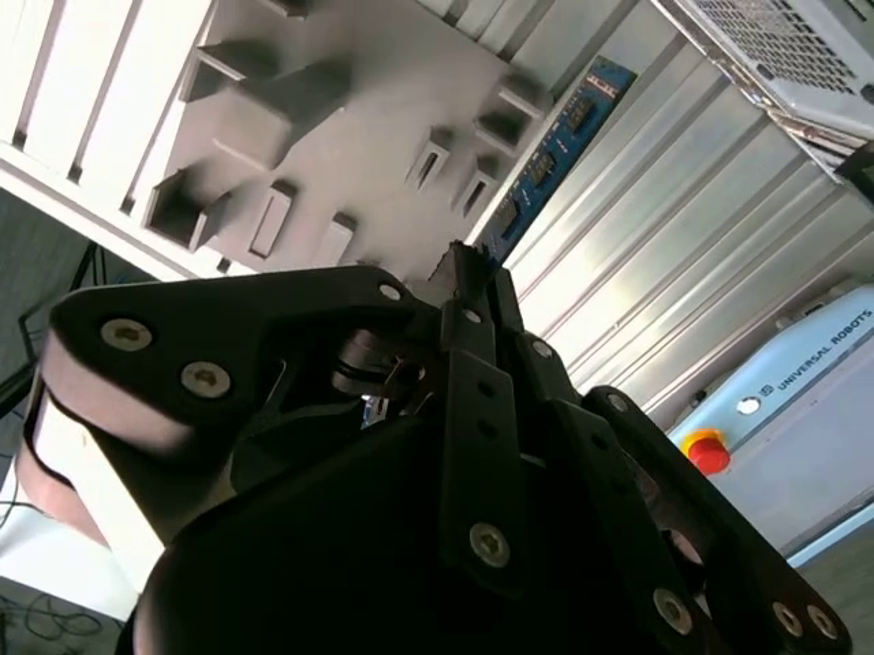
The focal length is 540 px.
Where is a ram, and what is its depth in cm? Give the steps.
Position in the image: (553, 153)
Edge pixels: (487, 248), (618, 64)
Span in pixels = √((618 − 487)² + (248 − 64)²) = 226 px
Real span ≈ 5.9 cm
Distance = focal length × real span / span in pixels = 540 × 5.9 / 226 = 14.1 cm
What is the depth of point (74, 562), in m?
1.734
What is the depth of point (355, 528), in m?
0.068
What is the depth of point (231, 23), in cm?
32.6
